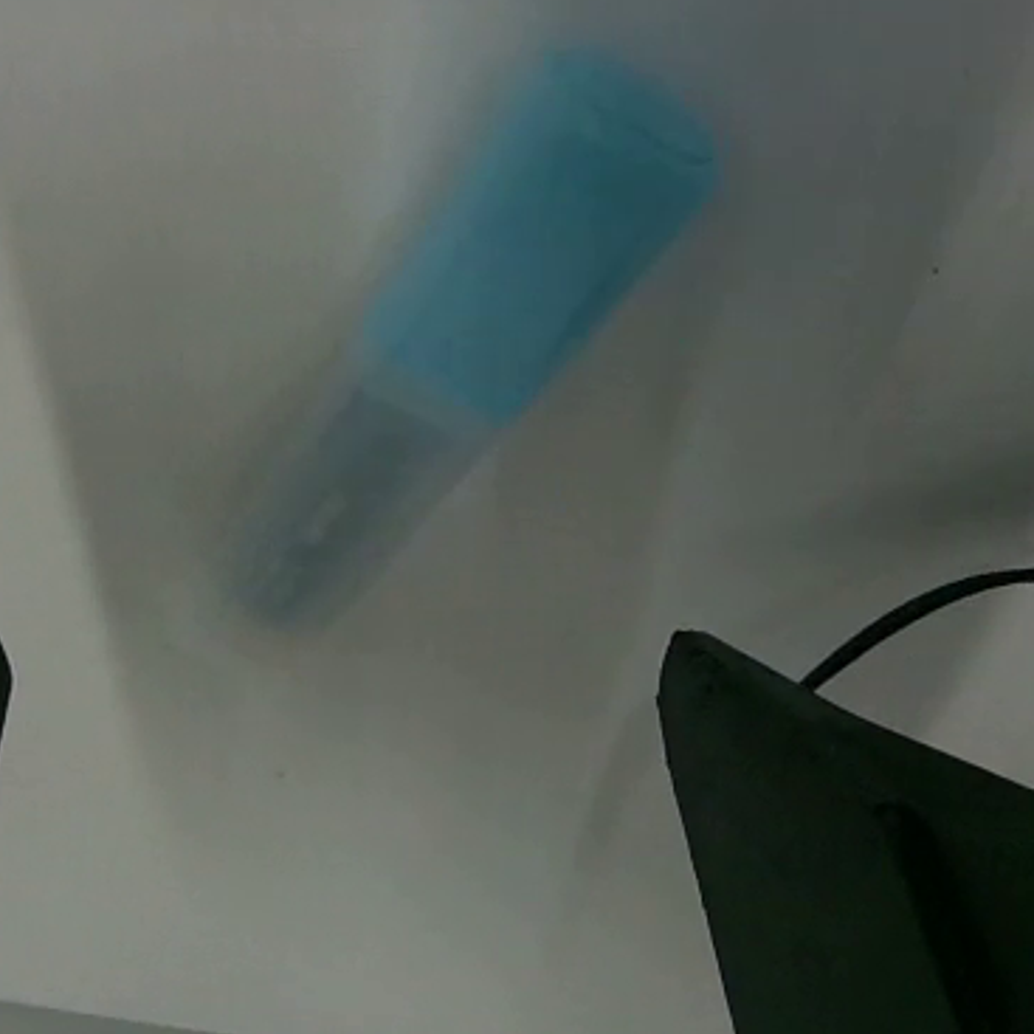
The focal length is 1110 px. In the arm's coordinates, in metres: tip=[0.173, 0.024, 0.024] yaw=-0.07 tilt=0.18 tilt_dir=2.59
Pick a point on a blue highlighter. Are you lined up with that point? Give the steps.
Blue highlighter: at (593, 167)
Where the gripper would land: (361, 511)
Offset right in the image ~ 0.027 m
Offset up in the image ~ 0.059 m
Image right, in the arm's axes = (cos(yaw), sin(yaw)) = (cos(-0.07), sin(-0.07)) = (0.998, -0.070)
Image up, in the arm's axes = (-sin(yaw), cos(yaw)) = (0.070, 0.998)
Move = offset right * image right + offset up * image up = 0.027 * (0.998, -0.070) + 0.059 * (0.070, 0.998) = (0.031, 0.057) m
New position = tip + move = (0.173, 0.024) + (0.031, 0.057) = (0.204, 0.081) m
Distance to move = sqrt(0.031**2 + 0.057**2) = 0.065 m
Lined up (within 0.02 m)? 0.065 >= 0.02, so no
